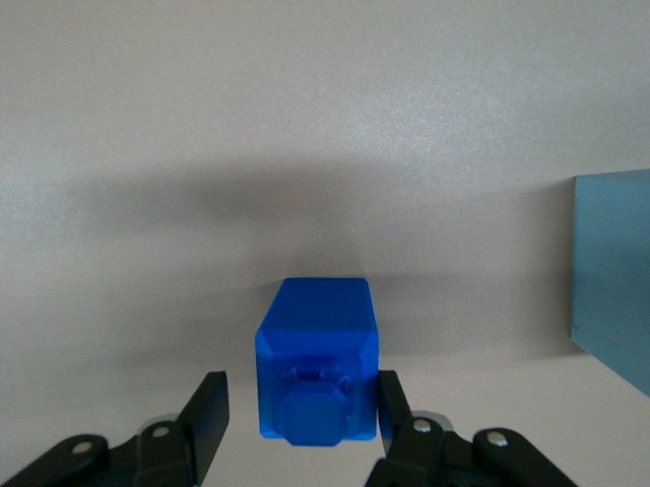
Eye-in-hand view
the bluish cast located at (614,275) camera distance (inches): 6.7
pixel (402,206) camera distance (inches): 8.0
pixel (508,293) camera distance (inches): 8.3
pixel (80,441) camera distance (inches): 3.9
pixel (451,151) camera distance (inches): 7.8
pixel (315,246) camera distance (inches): 8.2
